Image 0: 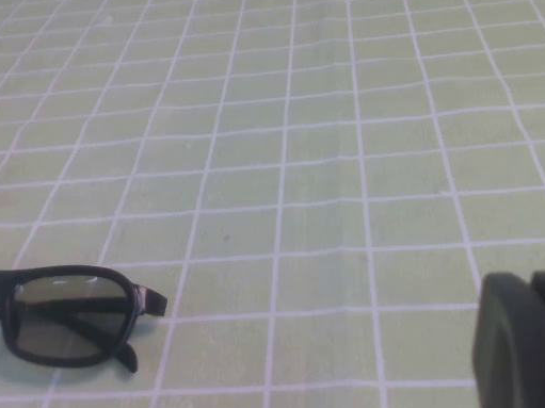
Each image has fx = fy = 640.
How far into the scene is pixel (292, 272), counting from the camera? 33.0 cm
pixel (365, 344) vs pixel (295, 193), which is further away pixel (295, 193)
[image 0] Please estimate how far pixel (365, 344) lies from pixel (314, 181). 12.4 cm
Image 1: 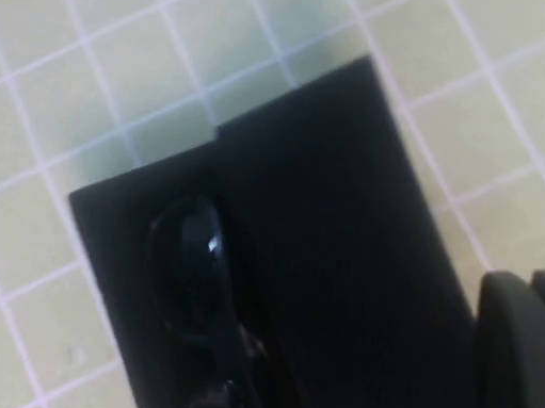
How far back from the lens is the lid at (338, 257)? 23.8 cm
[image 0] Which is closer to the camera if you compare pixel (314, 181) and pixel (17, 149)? pixel (314, 181)
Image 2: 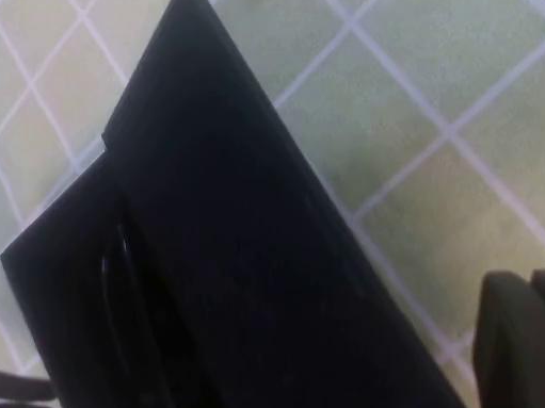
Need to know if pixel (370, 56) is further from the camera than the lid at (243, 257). yes
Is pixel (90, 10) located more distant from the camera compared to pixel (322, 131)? yes
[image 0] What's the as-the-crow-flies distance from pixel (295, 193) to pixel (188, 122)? 11.9 cm
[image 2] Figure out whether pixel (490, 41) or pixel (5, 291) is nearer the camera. pixel (490, 41)
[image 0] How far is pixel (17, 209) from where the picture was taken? 40.8 cm
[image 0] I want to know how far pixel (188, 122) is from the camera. 45.7 cm
